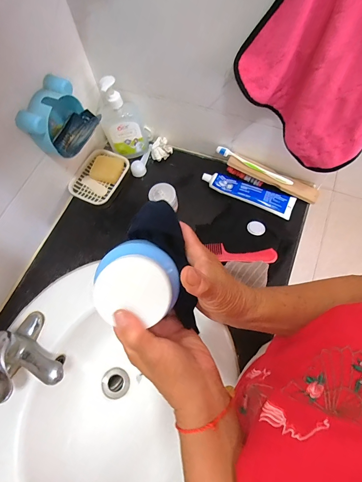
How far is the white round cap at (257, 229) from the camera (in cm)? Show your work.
Edges: (246, 228), (265, 228)
Actual span ~ 4.0 cm
Span in the image = 265 - 246 = 19 px
Focal length ~ 280 px
Depth = focal length * actual span / span in the image = 280 * 4.0 / 19 = 58.9 cm
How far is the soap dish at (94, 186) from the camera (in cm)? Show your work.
Edges: (115, 153), (83, 201)
Actual span ~ 13.4 cm
Span in the image = sqrt((115 - 83)**2 + (201 - 153)**2) = 58 px
Depth = focal length * actual span / span in the image = 280 * 13.4 / 58 = 64.7 cm
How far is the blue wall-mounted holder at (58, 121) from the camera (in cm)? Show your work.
Edges: (32, 95), (90, 138)
Actual span ~ 13.2 cm
Span in the image = sqrt((90 - 32)**2 + (138 - 95)**2) = 72 px
Depth = focal length * actual span / span in the image = 280 * 13.2 / 72 = 51.3 cm
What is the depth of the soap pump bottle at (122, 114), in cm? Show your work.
Edges: (102, 77), (136, 158)
Actual span ~ 19.3 cm
Span in the image = sqrt((136 - 102)**2 + (158 - 77)**2) = 88 px
Depth = focal length * actual span / span in the image = 280 * 19.3 / 88 = 61.4 cm
